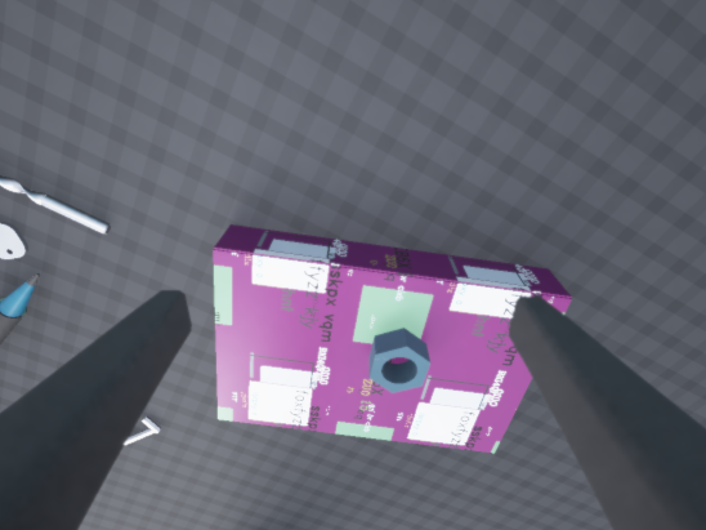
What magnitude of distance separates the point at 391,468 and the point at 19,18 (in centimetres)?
39.6

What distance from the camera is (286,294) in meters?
0.226

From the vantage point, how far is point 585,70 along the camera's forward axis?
19.7 cm

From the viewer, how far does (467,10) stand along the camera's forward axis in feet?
0.607

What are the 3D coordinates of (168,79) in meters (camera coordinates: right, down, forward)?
(-0.096, -0.096, 0.201)

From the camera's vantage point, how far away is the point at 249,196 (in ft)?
0.759

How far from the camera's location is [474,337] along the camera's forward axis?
0.781 ft

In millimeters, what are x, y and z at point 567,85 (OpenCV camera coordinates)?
(108, -90, 200)

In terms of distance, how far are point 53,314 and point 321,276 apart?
20.6 centimetres

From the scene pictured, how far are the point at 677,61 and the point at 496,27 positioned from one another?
90 millimetres

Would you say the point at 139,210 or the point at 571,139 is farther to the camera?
the point at 139,210

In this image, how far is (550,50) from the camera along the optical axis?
0.632 ft

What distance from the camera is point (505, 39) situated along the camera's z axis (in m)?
0.190

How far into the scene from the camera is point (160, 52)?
0.640 feet

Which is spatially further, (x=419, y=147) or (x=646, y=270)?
(x=646, y=270)

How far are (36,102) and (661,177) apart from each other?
0.343 meters

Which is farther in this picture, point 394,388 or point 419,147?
point 394,388
